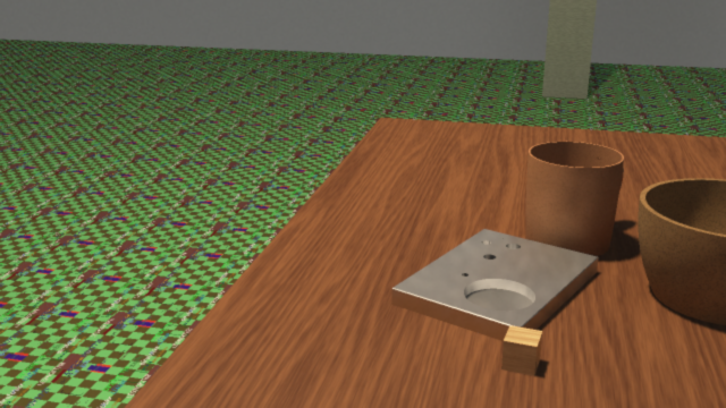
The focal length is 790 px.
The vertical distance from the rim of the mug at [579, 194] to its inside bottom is 69 mm.
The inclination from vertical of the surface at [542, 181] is 1°.
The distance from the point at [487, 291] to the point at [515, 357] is 93 mm.
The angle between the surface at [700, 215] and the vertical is 10°.
